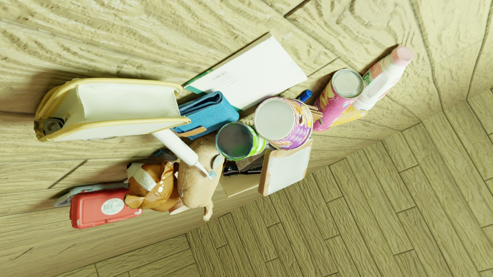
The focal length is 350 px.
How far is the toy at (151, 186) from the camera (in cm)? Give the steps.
Edges: (123, 198), (179, 198)
Actual size across the line of sight ≈ 12.2 cm
Size in pixels = 179 − 123 = 56 px
Depth = focal length × actual size / size in pixels = 350 × 12.2 / 56 = 76.2 cm
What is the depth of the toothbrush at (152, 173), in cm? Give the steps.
Edges: (127, 174), (177, 171)
Actual size across the line of sight ≈ 12.7 cm
Size in pixels = √((177 − 127)² + (174 − 171)²) = 50 px
Depth = focal length × actual size / size in pixels = 350 × 12.7 / 50 = 88.9 cm
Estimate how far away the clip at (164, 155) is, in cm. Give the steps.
Edges: (153, 152), (177, 158)
Actual size across the line of sight ≈ 5.4 cm
Size in pixels = √((177 − 153)² + (158 − 152)²) = 25 px
Depth = focal length × actual size / size in pixels = 350 × 5.4 / 25 = 75.6 cm
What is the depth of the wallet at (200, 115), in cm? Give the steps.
Edges: (171, 129), (230, 104)
Actual size across the line of sight ≈ 11.0 cm
Size in pixels = √((230 − 171)² + (129 − 104)²) = 64 px
Depth = focal length × actual size / size in pixels = 350 × 11.0 / 64 = 60.2 cm
